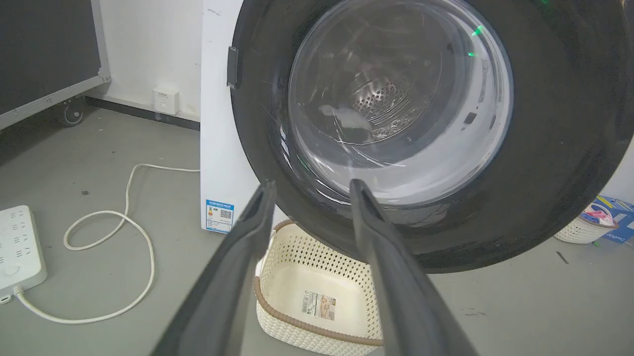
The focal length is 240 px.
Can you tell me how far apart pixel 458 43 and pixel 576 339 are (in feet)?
3.176

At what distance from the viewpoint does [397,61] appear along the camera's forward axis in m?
0.426

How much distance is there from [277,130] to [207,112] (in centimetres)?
14.1

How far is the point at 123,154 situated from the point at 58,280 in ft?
1.637

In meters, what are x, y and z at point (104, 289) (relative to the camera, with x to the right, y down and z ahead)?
(-0.456, 0.257, 0.508)

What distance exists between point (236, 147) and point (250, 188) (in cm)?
10.8

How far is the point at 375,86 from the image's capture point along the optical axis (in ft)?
1.489

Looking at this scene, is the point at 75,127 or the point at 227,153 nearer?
the point at 227,153

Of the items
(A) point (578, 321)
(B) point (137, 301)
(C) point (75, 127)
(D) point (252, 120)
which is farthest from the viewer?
(C) point (75, 127)

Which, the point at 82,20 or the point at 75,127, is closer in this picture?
the point at 82,20

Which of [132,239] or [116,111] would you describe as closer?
[132,239]

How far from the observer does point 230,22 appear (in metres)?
0.373

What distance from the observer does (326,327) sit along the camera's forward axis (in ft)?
1.819

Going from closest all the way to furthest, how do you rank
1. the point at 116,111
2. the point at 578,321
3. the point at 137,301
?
the point at 137,301, the point at 578,321, the point at 116,111

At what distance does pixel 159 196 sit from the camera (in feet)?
2.468

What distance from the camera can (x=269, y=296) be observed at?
577 millimetres

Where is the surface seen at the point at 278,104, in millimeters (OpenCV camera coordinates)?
(-65, -120, 431)

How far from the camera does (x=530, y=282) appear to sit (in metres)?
0.834

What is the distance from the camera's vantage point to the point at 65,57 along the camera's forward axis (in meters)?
0.766

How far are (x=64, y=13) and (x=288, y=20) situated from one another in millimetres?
882

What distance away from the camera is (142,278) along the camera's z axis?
547 mm

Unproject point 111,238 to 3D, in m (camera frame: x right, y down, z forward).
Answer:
(-0.521, 0.169, 0.605)

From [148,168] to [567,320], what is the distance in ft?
4.900
